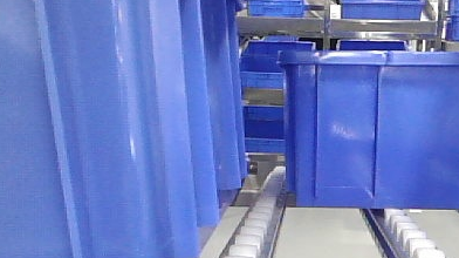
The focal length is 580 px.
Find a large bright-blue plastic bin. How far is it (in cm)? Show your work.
Location: (391, 129)
Edge pixels: (439, 208), (442, 53)
Span in the image = sqrt((442 - 439)**2 + (208 - 53)**2) = 155 px
Real span ~ 16.9 cm
Distance from the camera = focal length * real span / span in the image = 580 * 16.9 / 155 = 63.2 cm
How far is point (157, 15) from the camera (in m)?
0.267
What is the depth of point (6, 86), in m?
0.225
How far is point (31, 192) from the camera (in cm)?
23.4
